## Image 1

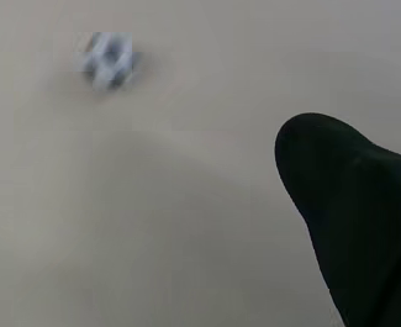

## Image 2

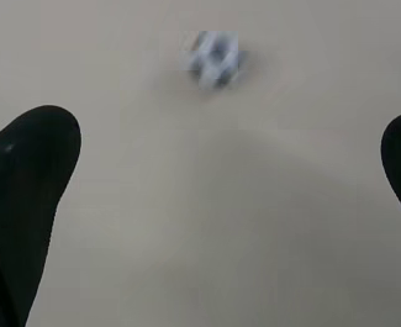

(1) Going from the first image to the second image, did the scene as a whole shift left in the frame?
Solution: no
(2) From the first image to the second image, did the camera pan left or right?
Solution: left
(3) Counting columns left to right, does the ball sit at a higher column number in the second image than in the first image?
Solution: yes
